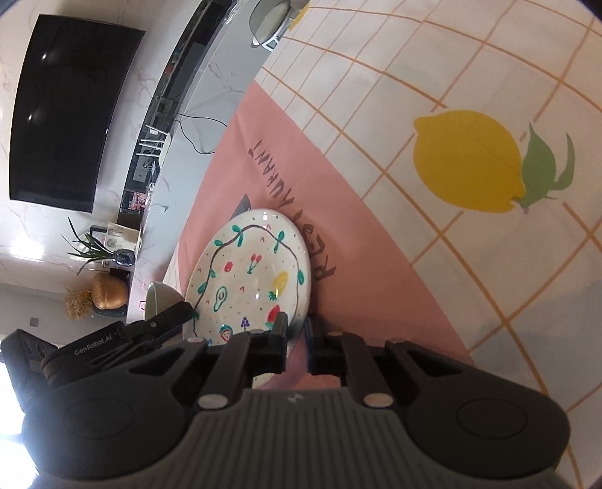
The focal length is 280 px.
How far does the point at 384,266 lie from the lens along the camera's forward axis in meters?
0.13

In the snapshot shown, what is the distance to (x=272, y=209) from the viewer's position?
0.22m

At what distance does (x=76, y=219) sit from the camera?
5.104 feet

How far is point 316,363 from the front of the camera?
0.302 ft

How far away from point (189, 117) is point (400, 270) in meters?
1.45

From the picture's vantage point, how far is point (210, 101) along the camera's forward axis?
1232 millimetres

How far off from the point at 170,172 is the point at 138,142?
325mm

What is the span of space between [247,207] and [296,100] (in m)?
0.10

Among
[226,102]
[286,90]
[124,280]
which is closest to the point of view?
[286,90]

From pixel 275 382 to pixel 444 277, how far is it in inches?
4.95

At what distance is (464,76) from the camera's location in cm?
10.2

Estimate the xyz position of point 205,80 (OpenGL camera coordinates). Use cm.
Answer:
(-44.7, 84.2, -113.9)

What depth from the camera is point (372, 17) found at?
15.5 centimetres

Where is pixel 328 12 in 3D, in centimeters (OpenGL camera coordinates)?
(3.1, 23.5, -20.0)

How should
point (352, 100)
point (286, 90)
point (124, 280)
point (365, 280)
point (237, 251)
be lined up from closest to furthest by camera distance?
1. point (365, 280)
2. point (352, 100)
3. point (237, 251)
4. point (286, 90)
5. point (124, 280)

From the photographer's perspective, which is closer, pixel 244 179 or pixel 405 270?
pixel 405 270

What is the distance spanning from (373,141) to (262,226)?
0.10m

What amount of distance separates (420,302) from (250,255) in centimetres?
12.5

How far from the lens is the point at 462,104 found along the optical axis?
10.4cm

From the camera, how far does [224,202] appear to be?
0.30 m

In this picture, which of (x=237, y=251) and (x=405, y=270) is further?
(x=237, y=251)

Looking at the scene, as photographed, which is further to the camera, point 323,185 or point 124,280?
point 124,280

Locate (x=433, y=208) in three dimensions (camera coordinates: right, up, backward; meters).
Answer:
(0.062, 0.020, -0.116)
